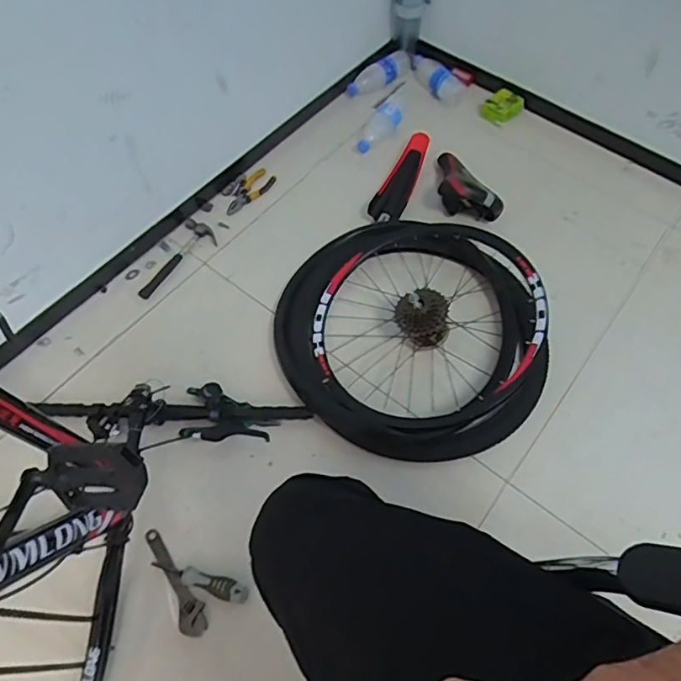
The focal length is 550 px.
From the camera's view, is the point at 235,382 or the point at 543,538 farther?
the point at 235,382

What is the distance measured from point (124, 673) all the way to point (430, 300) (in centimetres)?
80.7

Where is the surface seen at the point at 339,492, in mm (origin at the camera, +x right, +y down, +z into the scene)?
(-1, 149, 541)

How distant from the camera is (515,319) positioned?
1.12 metres

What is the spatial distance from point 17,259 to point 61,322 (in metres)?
0.19

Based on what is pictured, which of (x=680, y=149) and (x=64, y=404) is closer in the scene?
(x=64, y=404)

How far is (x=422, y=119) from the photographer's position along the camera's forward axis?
137.5 cm

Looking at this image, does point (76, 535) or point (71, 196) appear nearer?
point (76, 535)

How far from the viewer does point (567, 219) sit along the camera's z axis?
1.28 meters

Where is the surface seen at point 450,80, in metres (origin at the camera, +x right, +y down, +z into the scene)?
(0.286, -0.677, 1.437)

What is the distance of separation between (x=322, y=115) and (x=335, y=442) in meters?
0.86

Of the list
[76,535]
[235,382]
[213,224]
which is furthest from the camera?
[213,224]

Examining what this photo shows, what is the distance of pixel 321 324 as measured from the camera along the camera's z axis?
3.813 feet

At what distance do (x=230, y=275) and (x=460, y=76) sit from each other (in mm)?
794

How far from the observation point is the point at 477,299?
110.5 cm

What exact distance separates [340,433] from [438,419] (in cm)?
18.5

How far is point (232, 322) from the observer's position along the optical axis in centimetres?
118.1

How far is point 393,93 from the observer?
56.00 inches

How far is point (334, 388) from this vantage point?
1074 mm

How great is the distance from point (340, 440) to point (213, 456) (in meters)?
0.24

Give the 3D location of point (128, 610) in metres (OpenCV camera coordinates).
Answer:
(-0.348, 0.443, 0.906)

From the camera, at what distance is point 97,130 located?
1.05m

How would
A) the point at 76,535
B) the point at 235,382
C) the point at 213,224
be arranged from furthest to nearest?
the point at 213,224, the point at 235,382, the point at 76,535
